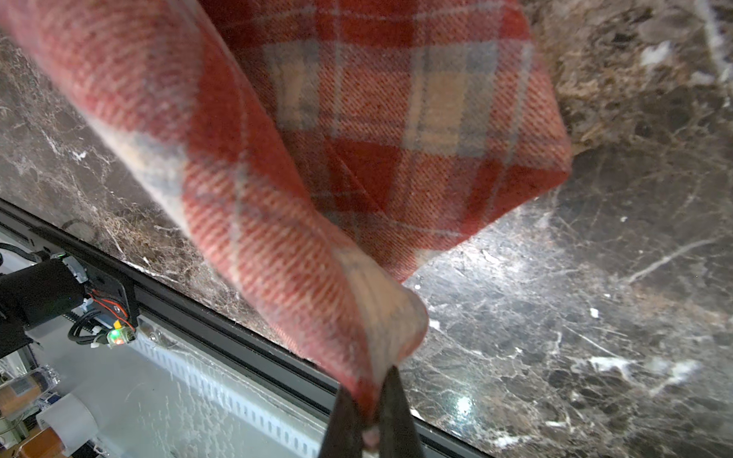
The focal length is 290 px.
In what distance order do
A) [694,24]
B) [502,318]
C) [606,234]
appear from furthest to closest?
[502,318] → [606,234] → [694,24]

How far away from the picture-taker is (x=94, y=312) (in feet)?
1.374

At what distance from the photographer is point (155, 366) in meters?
0.385

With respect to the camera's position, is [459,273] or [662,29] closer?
[662,29]

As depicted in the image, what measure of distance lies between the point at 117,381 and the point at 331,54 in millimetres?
583

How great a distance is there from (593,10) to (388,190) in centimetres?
11.0

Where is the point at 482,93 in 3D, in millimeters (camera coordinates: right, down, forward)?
(51, -56, 125)

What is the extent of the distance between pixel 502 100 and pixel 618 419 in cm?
18.2

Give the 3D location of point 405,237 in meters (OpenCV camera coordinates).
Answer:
(0.022, 0.004, 0.158)

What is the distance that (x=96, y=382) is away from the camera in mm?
511

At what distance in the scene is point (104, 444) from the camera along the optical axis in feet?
2.050

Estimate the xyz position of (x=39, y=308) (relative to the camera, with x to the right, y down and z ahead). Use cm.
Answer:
(-35.6, 8.0, 32.2)

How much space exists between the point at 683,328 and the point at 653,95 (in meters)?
0.105

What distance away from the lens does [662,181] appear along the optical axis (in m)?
0.121

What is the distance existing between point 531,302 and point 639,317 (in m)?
0.048

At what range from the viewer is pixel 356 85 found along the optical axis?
0.453ft

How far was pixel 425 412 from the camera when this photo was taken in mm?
224

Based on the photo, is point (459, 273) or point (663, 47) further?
point (459, 273)

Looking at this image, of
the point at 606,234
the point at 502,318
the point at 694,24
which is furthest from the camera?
the point at 502,318

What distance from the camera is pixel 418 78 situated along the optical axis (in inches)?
5.12

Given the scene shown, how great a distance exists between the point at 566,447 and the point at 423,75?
0.229 metres

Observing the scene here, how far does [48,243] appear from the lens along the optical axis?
0.372 metres
